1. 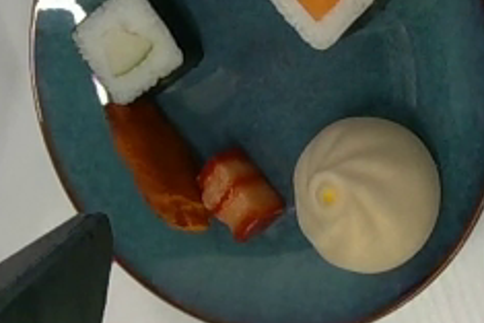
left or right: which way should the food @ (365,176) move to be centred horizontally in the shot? Left.
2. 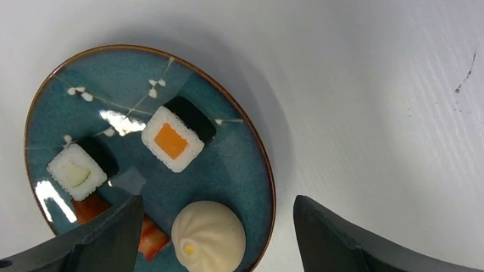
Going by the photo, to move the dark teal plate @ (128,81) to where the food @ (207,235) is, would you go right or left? Right.
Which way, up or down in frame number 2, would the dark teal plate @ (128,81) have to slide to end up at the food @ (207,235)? Down.
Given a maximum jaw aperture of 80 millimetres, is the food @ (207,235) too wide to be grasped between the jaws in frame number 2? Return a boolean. False
